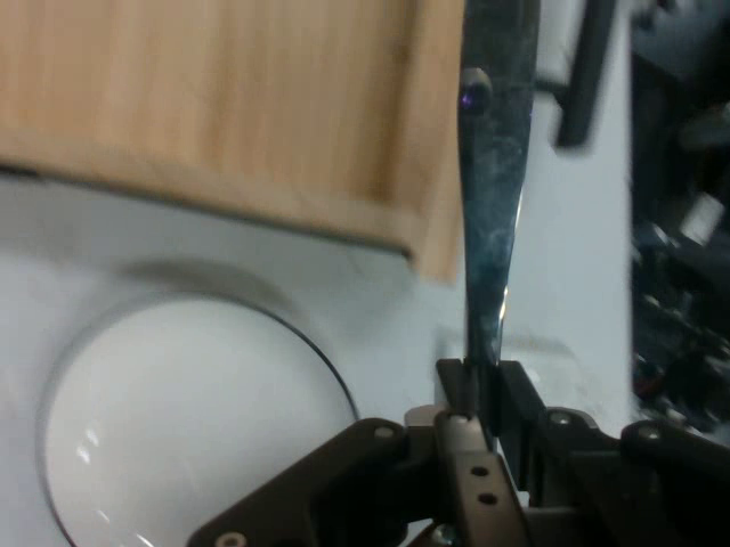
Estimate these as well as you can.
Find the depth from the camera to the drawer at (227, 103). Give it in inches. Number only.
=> 14.9
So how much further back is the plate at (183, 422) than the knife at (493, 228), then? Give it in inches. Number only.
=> 8.9
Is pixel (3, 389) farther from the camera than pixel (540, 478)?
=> yes
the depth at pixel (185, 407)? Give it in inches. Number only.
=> 15.4
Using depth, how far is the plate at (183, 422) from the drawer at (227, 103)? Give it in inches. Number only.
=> 7.1
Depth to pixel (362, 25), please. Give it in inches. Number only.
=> 14.5
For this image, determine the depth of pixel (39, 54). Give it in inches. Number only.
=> 14.9
